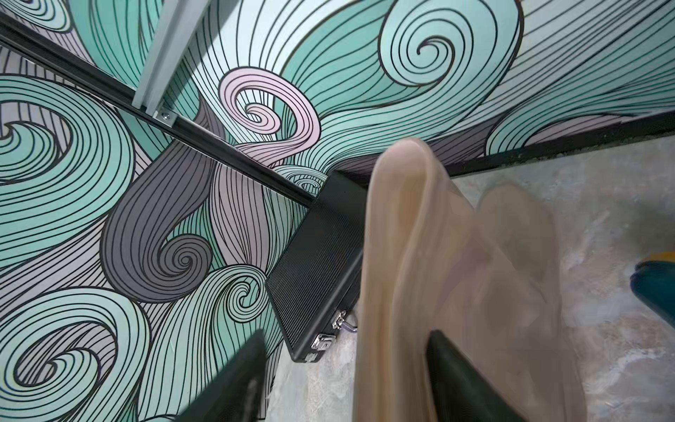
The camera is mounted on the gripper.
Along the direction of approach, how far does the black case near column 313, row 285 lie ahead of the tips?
0.268m
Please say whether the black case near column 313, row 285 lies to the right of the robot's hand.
no
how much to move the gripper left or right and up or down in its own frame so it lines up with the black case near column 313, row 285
left by 0.058m and down by 0.223m
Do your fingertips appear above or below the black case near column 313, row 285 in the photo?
below
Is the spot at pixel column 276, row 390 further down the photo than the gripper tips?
yes
